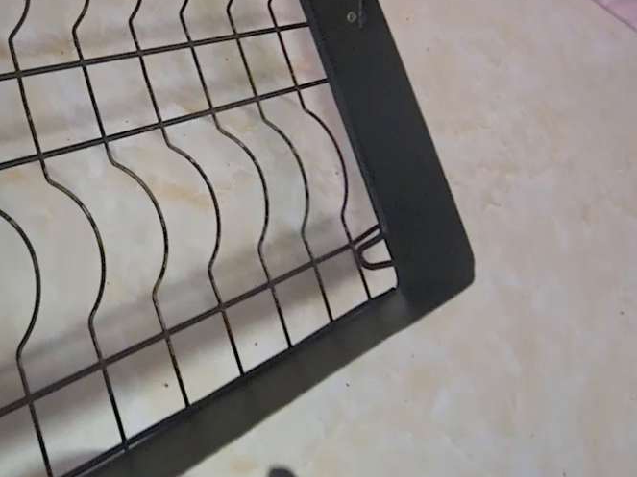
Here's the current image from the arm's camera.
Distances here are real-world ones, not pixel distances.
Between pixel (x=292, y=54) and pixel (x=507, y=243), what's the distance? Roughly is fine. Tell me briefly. About 23 centimetres, straight-line.
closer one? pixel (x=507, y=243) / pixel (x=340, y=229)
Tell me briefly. The nearer one is pixel (x=340, y=229).
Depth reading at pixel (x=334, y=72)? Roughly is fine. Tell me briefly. I'd say 41 centimetres.
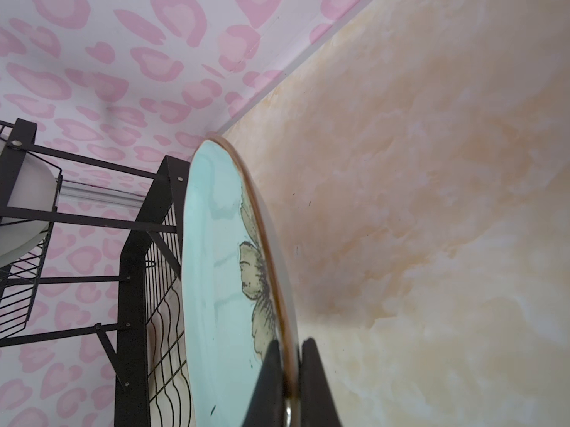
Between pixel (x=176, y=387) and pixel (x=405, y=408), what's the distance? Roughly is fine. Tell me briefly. About 34 centimetres, straight-line.
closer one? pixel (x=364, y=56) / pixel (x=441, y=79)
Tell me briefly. The nearer one is pixel (x=441, y=79).
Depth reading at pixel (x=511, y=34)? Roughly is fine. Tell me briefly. I'd say 16 centimetres.
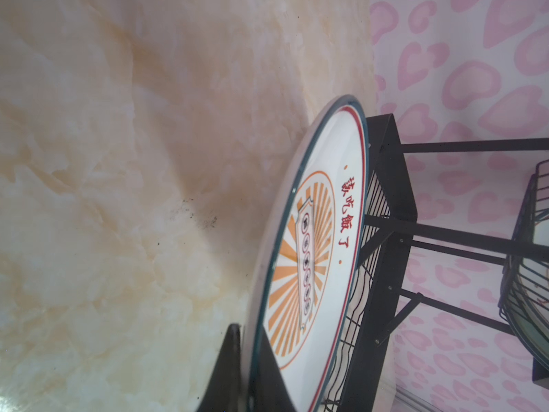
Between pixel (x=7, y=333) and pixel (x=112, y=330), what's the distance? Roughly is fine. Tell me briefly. About 6 centimetres, straight-line.
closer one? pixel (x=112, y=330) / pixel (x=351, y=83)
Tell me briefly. The nearer one is pixel (x=112, y=330).
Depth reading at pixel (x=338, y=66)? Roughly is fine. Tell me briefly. I'd say 36 centimetres.
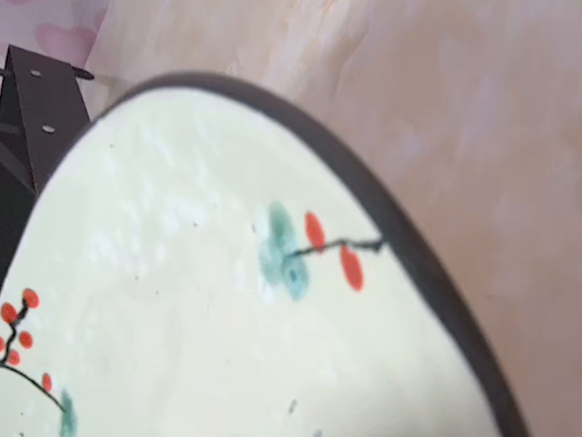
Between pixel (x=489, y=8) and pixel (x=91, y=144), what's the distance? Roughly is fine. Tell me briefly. About 12 centimetres, straight-line.
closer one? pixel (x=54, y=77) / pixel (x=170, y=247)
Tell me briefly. The nearer one is pixel (x=170, y=247).
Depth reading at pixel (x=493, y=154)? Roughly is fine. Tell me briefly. I'd say 18 centimetres.
